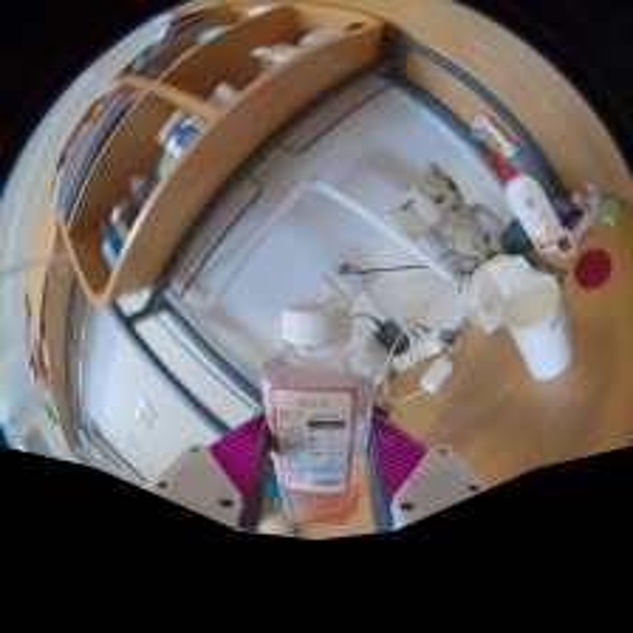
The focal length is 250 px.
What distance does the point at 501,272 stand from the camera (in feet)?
0.951

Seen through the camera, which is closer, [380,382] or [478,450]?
[478,450]

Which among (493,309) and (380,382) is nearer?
(493,309)

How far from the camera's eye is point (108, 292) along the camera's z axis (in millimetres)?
323

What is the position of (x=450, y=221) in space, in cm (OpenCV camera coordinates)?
(23.7, -16.7, 37.1)

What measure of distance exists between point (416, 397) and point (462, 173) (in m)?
0.511

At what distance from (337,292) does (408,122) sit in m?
0.461

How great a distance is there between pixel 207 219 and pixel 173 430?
770mm

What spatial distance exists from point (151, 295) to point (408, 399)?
0.563 metres

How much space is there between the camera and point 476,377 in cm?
28.1

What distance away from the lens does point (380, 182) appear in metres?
0.474

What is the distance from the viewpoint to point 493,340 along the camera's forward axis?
296 mm

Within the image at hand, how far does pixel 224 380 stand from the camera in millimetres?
635

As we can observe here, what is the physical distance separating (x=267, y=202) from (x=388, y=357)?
1.387 feet

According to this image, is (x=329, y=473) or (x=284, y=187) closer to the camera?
(x=329, y=473)

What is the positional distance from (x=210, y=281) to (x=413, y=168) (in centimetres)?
55.5

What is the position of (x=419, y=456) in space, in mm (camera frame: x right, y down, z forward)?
(46, 64, 91)

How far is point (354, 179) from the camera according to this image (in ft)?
1.570

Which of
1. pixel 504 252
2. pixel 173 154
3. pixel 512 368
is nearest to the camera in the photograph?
pixel 512 368

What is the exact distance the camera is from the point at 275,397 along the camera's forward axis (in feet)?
0.355

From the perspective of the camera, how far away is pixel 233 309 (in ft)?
1.910

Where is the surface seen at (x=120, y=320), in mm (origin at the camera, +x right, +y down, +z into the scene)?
(-411, 11, 391)

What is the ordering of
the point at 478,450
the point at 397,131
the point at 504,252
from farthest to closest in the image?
the point at 397,131, the point at 504,252, the point at 478,450
